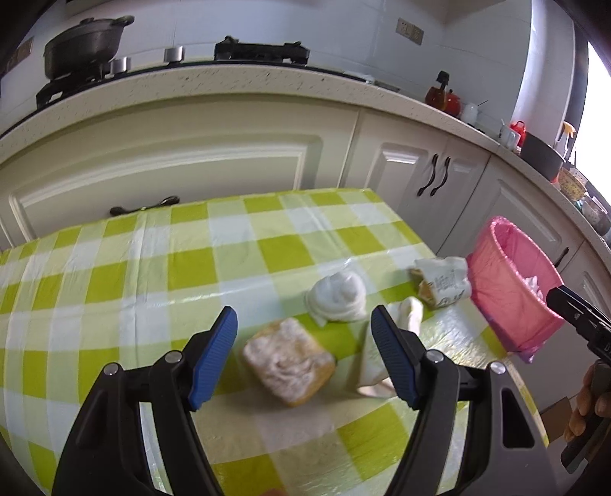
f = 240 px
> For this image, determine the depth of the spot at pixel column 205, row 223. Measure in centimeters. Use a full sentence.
The spot at pixel column 205, row 223 has a depth from the camera of 29.7 centimeters.
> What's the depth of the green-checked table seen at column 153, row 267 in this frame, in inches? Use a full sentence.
Looking through the camera, the green-checked table seen at column 153, row 267 is about 9.0 inches away.
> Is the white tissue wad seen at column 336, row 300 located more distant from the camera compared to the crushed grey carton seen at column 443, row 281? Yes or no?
no
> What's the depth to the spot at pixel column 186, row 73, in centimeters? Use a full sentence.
Relative to the camera, the spot at pixel column 186, row 73 sits at a depth of 19.4 centimeters.
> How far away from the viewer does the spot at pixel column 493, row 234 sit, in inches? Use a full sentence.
The range from the camera to the spot at pixel column 493, row 234 is 11.2 inches.
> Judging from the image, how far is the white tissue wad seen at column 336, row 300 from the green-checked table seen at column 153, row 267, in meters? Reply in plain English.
Straight-line distance, the white tissue wad seen at column 336, row 300 to the green-checked table seen at column 153, row 267: 0.204 meters.
